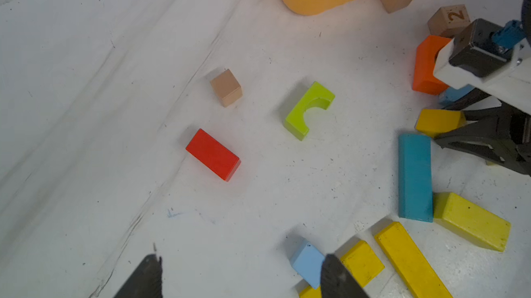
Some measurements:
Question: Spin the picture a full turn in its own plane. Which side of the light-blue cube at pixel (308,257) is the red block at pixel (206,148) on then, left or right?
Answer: left

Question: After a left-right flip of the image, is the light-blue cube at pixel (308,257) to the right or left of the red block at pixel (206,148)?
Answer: left

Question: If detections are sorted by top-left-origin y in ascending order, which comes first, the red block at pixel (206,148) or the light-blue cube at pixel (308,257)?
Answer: the red block

